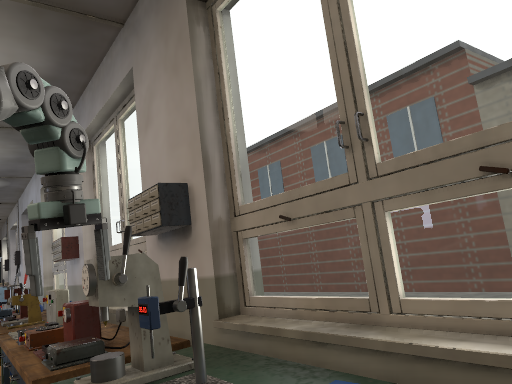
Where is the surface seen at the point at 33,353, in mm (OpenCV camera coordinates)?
(-1204, 874, 2132)

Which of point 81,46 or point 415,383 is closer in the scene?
point 415,383

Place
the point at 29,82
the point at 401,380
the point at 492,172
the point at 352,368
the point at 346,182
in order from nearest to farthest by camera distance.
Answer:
the point at 29,82, the point at 492,172, the point at 401,380, the point at 352,368, the point at 346,182

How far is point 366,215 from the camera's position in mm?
1311

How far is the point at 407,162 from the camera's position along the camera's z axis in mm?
1195

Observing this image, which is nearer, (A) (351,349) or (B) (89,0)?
(A) (351,349)

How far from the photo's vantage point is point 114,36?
301.7 centimetres

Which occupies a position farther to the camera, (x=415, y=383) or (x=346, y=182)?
(x=346, y=182)

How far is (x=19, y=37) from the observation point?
2.886 m

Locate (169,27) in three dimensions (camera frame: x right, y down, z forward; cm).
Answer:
(-49.6, -94.3, 225.7)

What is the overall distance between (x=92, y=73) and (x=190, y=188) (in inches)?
83.72

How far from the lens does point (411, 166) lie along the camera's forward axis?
118.4 centimetres

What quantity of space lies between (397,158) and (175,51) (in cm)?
148.1

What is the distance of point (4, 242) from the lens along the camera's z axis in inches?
469.63

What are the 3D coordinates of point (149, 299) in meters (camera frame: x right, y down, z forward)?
(-0.270, 0.273, 0.999)

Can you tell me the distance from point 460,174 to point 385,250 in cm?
33.6

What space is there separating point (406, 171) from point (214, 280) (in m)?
1.050

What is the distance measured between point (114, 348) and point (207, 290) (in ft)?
1.669

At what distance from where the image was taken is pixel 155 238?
2.428 metres

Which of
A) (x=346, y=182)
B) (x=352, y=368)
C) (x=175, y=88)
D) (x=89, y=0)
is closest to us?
(x=352, y=368)

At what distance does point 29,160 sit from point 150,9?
4301 mm

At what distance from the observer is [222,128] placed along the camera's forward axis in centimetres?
203.5

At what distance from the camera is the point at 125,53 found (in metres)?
2.866
